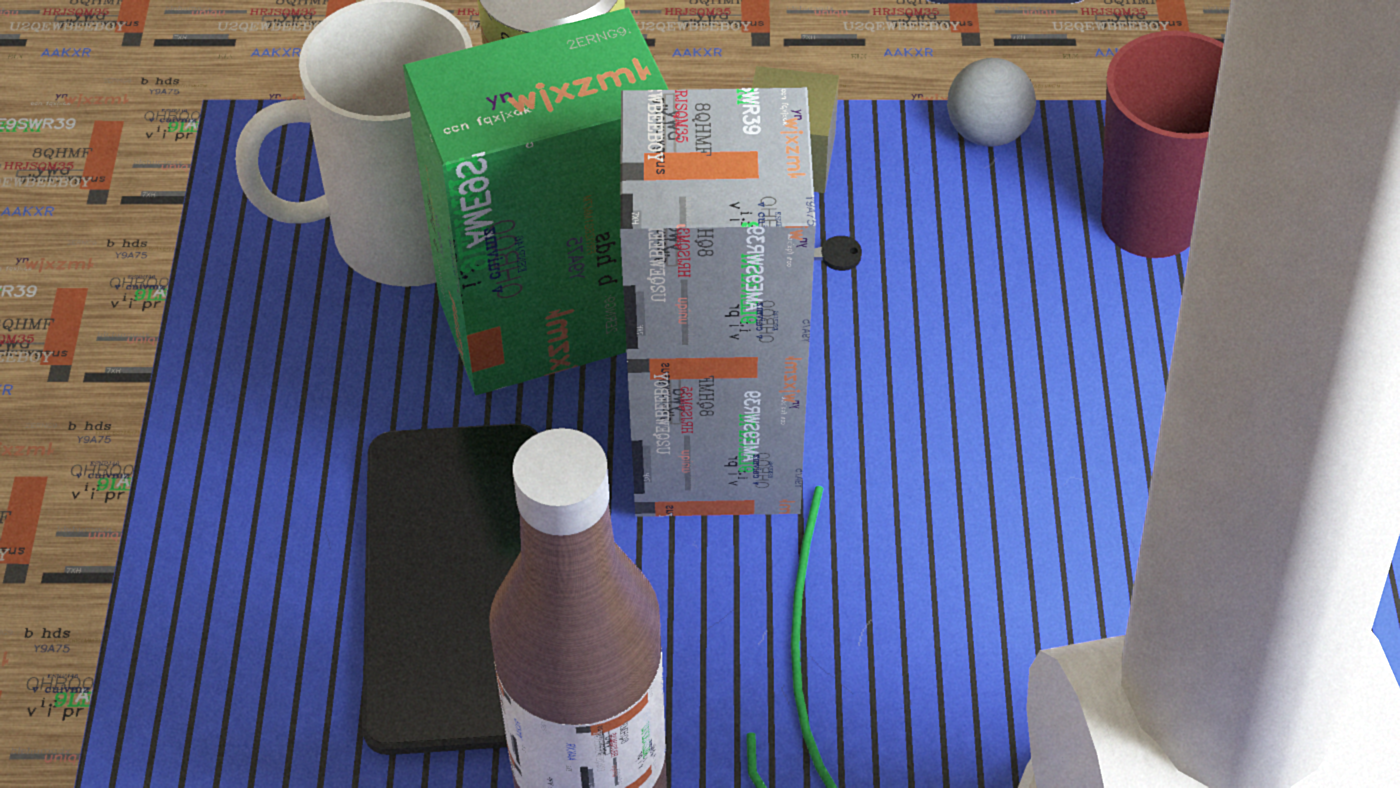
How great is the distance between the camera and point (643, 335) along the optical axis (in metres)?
0.888

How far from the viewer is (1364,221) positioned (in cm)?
57.8

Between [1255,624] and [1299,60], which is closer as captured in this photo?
[1299,60]

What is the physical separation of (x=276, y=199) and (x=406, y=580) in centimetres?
20.2

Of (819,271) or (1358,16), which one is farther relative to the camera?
(819,271)

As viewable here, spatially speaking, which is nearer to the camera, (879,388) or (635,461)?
(635,461)

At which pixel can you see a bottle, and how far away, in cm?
(576, 632), 76.9 cm

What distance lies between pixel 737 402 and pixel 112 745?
29.0 cm

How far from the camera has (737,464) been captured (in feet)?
3.150

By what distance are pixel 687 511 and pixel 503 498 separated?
0.262 ft

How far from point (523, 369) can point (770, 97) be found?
21.2cm

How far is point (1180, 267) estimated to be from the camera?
107.4 cm

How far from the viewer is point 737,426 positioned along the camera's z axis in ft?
3.078

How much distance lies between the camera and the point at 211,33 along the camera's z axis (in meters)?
2.382

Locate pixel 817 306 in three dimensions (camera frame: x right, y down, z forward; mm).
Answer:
(55, -41, 1061)

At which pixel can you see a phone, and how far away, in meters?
[436,585], 0.962 meters

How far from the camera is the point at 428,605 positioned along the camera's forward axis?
3.136 feet

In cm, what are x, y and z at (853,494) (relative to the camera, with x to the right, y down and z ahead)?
(6.7, 4.4, 99.8)

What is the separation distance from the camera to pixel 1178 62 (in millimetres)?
1045
